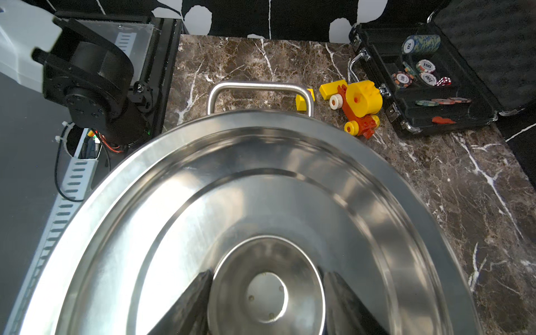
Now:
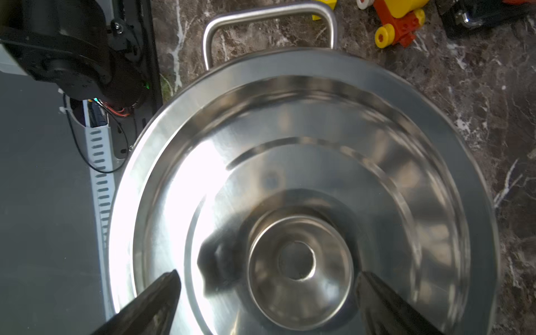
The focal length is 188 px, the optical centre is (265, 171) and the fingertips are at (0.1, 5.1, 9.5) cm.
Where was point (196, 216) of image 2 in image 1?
[159, 238]
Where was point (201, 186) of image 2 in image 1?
[172, 207]
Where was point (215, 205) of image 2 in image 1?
[184, 227]
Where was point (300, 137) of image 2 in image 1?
[277, 169]
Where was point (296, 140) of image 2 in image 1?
[273, 172]
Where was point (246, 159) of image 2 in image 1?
[223, 183]
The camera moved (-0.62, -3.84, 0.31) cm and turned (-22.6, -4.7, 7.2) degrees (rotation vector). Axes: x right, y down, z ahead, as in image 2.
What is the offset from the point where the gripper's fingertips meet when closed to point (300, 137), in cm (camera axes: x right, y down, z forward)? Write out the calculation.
Same point in image 1: (277, 169)
Lens distortion: small
With the camera's turn undone = (277, 169) rotated by (22.6, 4.7, -7.2) degrees = (289, 87)
Disparity in y = 87 - 137 = -50 px
Pixels from centre = 87 - 171 = -84 px
Depth = (focal length * move down - pixels from centre * move ahead) / disparity = (188 * (-3.84) - (-84) * 0.31) / (-50) = (-721.92 - (-26.04)) / (-50) = -695.88 / (-50) = 13.9 cm
Right of the camera = (x - centre x) * depth / focal length = (300 - 265) * 13.9 / 188 = 2.6 cm
Down from the camera = (y - centre y) * depth / focal length = (137 - 171) * 13.9 / 188 = -2.5 cm
Offset = (right, down, depth) - fingertips = (2.6, -2.5, 13.9) - (0.1, 5.1, 9.5) = (2.5, -7.6, 4.4) cm
Between the fingers? no
